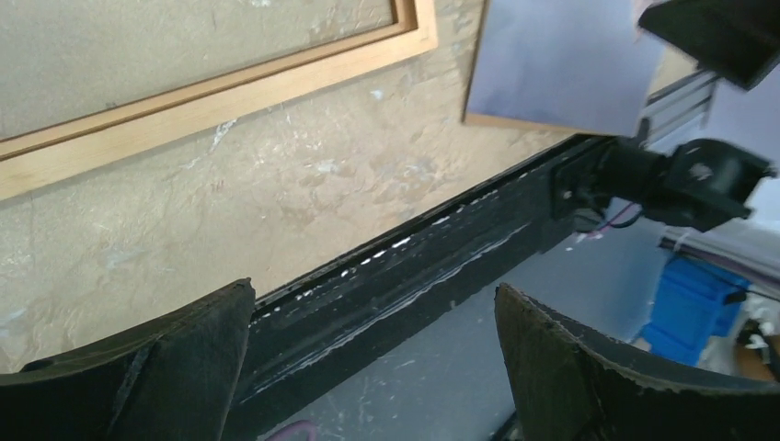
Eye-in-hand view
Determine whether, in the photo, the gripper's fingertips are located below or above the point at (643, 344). The gripper's fingertips appear above the point at (643, 344) in the photo.
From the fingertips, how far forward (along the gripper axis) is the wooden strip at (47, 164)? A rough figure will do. Roughly 2 in.
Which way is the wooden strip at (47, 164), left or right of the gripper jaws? Should be left.
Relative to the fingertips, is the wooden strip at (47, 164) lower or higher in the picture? In the picture, the wooden strip at (47, 164) appears higher than the fingertips.
